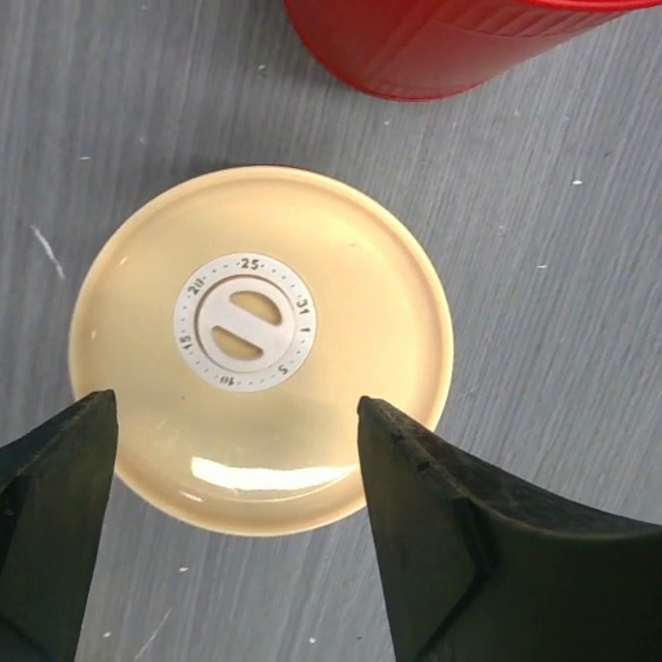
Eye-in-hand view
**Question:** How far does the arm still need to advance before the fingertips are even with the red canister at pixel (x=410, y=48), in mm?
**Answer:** Around 71 mm

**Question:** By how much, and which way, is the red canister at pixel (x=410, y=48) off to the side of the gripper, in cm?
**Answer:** Right by 4.5 cm

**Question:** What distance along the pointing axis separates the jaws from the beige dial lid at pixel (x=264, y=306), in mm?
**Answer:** Around 40 mm

